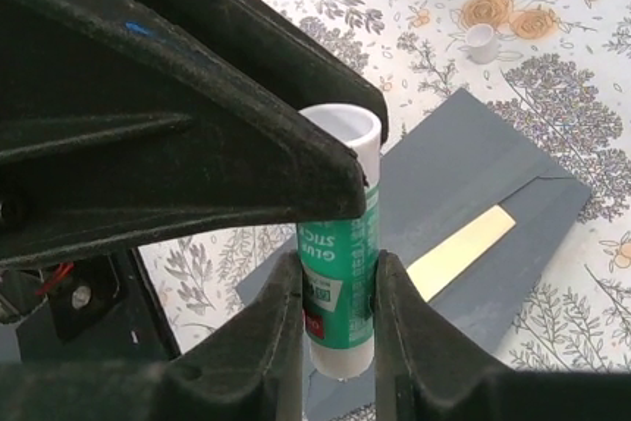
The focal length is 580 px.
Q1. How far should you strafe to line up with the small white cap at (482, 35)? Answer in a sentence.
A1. The horizontal offset in the image from the tool tip to the small white cap at (482, 35) is 94 mm right.

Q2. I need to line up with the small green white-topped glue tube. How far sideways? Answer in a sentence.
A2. The left/right gap between the gripper fingers and the small green white-topped glue tube measures 1 mm left.

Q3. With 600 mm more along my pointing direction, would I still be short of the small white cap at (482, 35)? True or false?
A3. false

